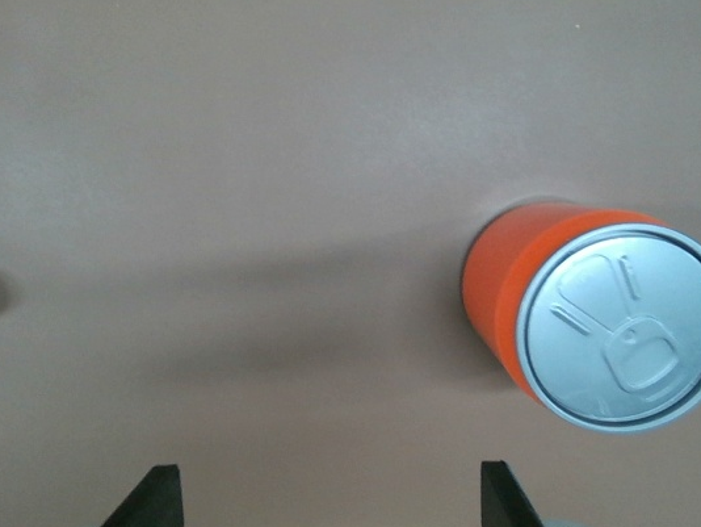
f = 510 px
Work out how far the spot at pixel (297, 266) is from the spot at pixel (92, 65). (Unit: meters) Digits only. 0.311
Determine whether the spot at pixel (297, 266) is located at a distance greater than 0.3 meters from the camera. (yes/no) yes
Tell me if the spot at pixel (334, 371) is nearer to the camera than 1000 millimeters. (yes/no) yes
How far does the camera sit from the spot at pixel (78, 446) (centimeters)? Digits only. 63.6
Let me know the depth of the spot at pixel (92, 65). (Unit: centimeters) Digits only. 56.7
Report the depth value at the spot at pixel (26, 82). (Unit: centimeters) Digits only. 57.3
